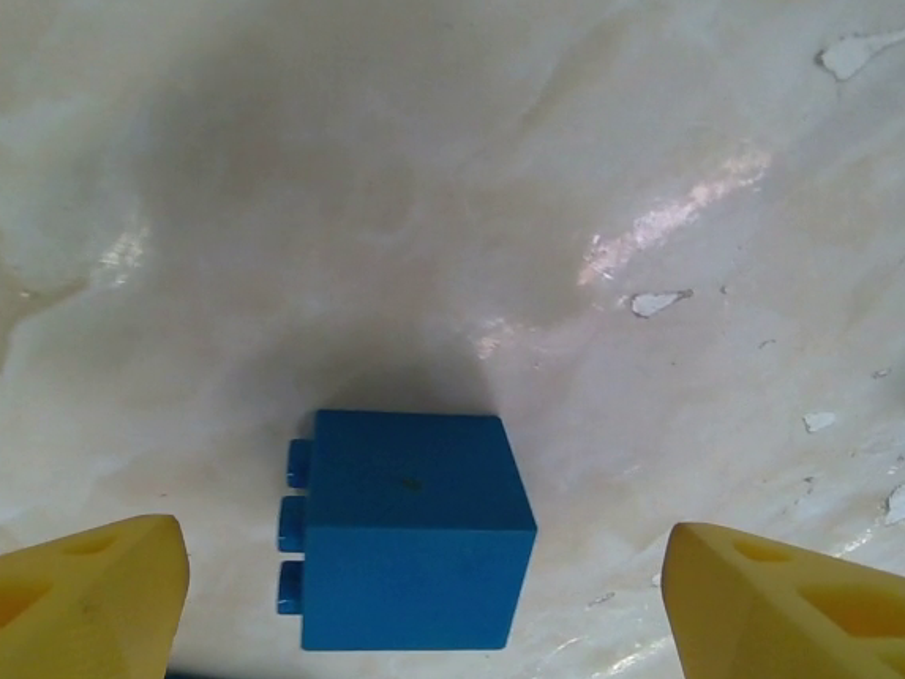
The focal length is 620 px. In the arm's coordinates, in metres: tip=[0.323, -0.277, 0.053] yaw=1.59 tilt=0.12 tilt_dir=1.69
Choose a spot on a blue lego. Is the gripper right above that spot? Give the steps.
Blue lego: at (411, 528)
Where the gripper would land: (418, 501)
Offset right in the image ≈ -0.002 m
Offset up in the image ≈ -0.001 m
Image right, in the arm's axes = (cos(yaw), sin(yaw)) = (cos(1.59), sin(1.59)) = (-0.019, 1.000)
Image up, in the arm's axes = (-sin(yaw), cos(yaw)) = (-1.000, -0.019)
Move = offset right * image right + offset up * image up = -0.002 * (-0.019, 1.000) + (-0.001) * (-1.000, -0.019) = (0.001, -0.002) m
Target = tip + move = (0.323, -0.277) + (0.001, -0.002) = (0.324, -0.279) m
Length of the move = sqrt(0.001^2 + (-0.002)^2) = 0.002 m
Lined up (within 0.02 m)? 0.002 < 0.02, so yes
